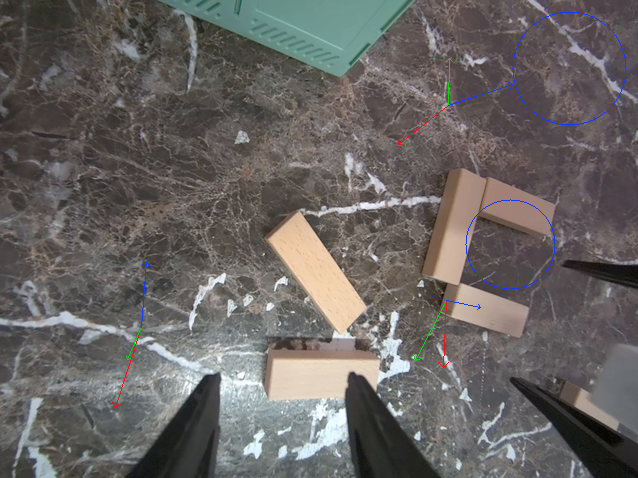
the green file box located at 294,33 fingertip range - 187 millimetres.
